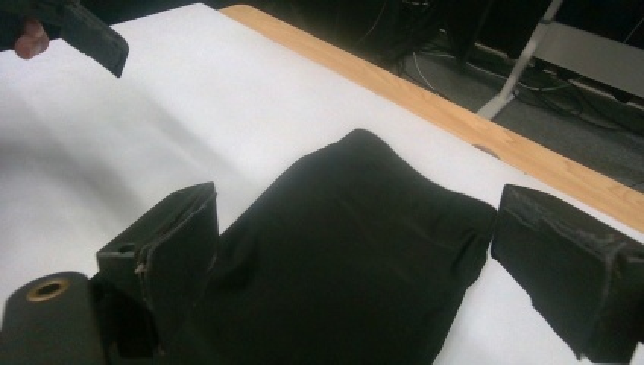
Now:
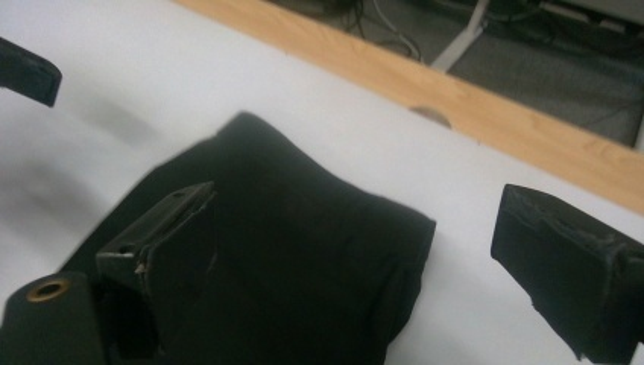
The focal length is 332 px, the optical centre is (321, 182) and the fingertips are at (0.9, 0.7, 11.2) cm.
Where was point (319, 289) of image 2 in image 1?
[419, 248]
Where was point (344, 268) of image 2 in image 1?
[436, 236]
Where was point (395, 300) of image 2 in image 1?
[473, 258]
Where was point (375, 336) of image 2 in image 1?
[458, 281]
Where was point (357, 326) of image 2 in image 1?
[447, 271]
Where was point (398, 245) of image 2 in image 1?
[475, 224]
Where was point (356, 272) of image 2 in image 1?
[444, 239]
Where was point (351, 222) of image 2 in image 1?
[441, 207]
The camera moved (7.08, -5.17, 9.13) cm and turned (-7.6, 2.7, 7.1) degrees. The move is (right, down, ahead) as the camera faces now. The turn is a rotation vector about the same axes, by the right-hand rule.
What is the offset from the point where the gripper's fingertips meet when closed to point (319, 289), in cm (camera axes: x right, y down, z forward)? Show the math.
Same point in image 1: (419, 248)
Lens distortion: small
Corrected for the turn = (419, 248) rotated by (7.6, -2.7, -7.1) degrees = (405, 191)
Disparity in y = 191 - 289 = -98 px
Pixels from centre = 191 - 182 = 9 px
Depth = (focal length * move down - pixels from centre * move ahead) / disparity = (332 * (-5.17) - 9 * 9.13) / (-98) = (-1716.44 - 82.17) / (-98) = -1798.61 / (-98) = 18.4 cm
Right of the camera = (x - centre x) * depth / focal length = (319 - 321) * 18.4 / 332 = -0.1 cm
Down from the camera = (y - centre y) * depth / focal length = (289 - 182) * 18.4 / 332 = 5.9 cm
From the fingertips = (right, down, depth) - fingertips = (-0.1, 5.9, 18.4) - (0.9, 0.7, 11.2) = (-1.0, 5.2, 7.2) cm
Between the fingers? no
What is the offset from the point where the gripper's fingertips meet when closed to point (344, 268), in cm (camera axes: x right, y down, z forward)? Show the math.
Same point in image 1: (436, 236)
Lens distortion: small
Corrected for the turn = (436, 236) rotated by (7.6, -2.7, -7.1) degrees = (421, 178)
Disparity in y = 178 - 268 = -90 px
Pixels from centre = 178 - 182 = -4 px
Depth = (focal length * move down - pixels from centre * move ahead) / disparity = (332 * (-5.17) - (-4) * 9.13) / (-90) = (-1716.44 - (-36.52)) / (-90) = -1679.92 / (-90) = 18.7 cm
Right of the camera = (x - centre x) * depth / focal length = (344 - 321) * 18.7 / 332 = 1.3 cm
Down from the camera = (y - centre y) * depth / focal length = (268 - 182) * 18.7 / 332 = 4.8 cm
From the fingertips = (right, down, depth) - fingertips = (1.3, 4.8, 18.7) - (0.9, 0.7, 11.2) = (0.4, 4.1, 7.5) cm
Between the fingers? no
